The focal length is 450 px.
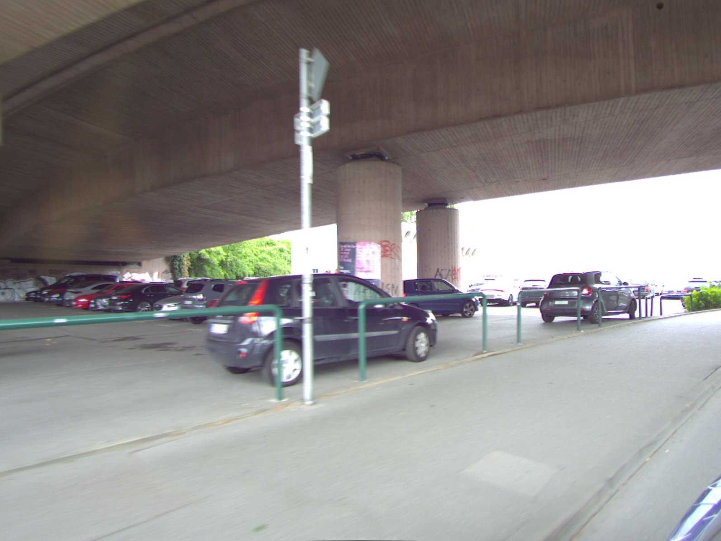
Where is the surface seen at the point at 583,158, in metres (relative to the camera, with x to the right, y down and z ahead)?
(7.37, -3.57, 14.67)

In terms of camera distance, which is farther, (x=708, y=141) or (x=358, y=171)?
(x=708, y=141)

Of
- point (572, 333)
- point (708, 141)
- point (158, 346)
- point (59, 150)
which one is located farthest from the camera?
point (59, 150)

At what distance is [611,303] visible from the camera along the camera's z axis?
43.3 feet

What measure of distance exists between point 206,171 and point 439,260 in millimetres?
9709

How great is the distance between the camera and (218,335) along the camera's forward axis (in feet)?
20.2

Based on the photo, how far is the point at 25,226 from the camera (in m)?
24.2

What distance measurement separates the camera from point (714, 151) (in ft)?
47.6

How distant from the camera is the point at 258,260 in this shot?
66681 millimetres

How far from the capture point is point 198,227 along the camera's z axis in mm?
24141

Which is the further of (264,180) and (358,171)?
(264,180)

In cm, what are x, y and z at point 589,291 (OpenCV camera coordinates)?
(646, 57, 1261)

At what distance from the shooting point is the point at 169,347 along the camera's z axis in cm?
1055

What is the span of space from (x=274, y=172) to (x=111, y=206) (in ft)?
27.4

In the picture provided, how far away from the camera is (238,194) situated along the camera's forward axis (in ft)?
58.2

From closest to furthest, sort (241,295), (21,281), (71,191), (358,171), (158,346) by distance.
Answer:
(241,295) → (158,346) → (358,171) → (71,191) → (21,281)

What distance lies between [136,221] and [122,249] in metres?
12.2

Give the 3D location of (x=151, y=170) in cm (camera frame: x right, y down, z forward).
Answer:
(-774, -358, 1657)

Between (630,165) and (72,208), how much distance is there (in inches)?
897

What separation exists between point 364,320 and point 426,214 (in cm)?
1373

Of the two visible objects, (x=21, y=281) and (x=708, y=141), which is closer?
(x=708, y=141)

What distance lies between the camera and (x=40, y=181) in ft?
71.5

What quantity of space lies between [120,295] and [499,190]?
680 inches
